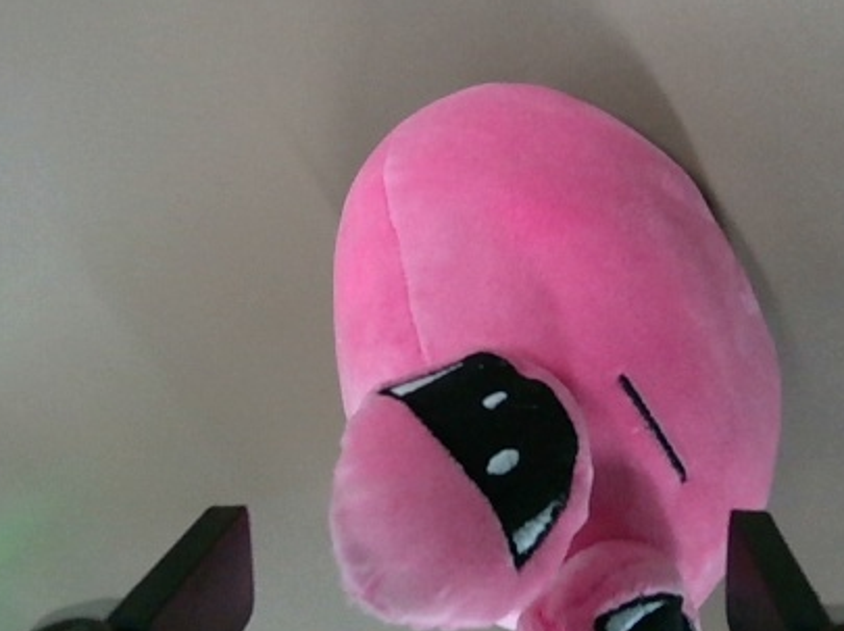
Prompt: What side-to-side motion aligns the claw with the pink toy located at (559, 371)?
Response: Right: 0.6 in.

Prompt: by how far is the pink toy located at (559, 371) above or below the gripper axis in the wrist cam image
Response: Up: 1.1 in.

